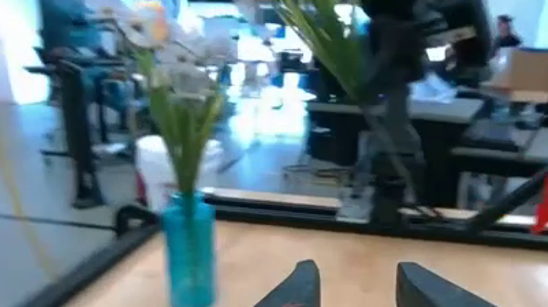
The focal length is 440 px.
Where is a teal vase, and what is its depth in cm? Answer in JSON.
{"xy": [187, 216], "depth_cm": 48.9}
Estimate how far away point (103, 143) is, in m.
4.56
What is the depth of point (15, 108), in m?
5.17
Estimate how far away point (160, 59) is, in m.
0.39
